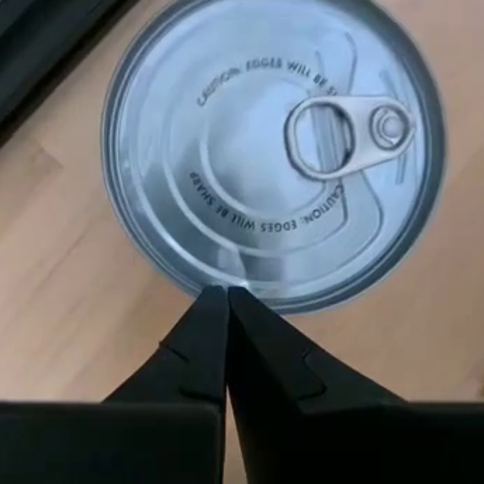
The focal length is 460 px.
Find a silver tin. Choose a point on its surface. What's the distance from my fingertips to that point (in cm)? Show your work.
Where the fingertips would meet: at (224, 315), depth ≈ 11.0 cm
Silver tin: at (252, 210), depth ≈ 11.5 cm
Ahead = object depth - fingertip depth = 11.5 - 11.0 = 0.5 cm
Right of the fingertips ≈ 0.8 cm
Down from the fingertips ≈ -2.6 cm
Total distance = sqrt(ahead^2 + right^2 + down^2) = sqrt(0.5^2 + 0.8^2 + (-2.6)^2) = 2.8 cm
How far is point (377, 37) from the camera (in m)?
0.12
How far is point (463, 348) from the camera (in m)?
0.15
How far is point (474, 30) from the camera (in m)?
0.15
